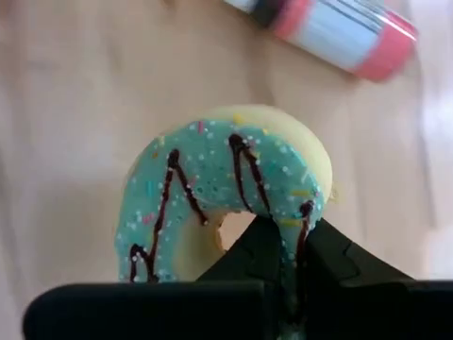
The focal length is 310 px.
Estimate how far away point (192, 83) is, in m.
0.154
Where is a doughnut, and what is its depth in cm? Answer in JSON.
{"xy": [243, 161], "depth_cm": 8.1}
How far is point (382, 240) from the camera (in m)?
0.191
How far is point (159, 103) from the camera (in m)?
0.149
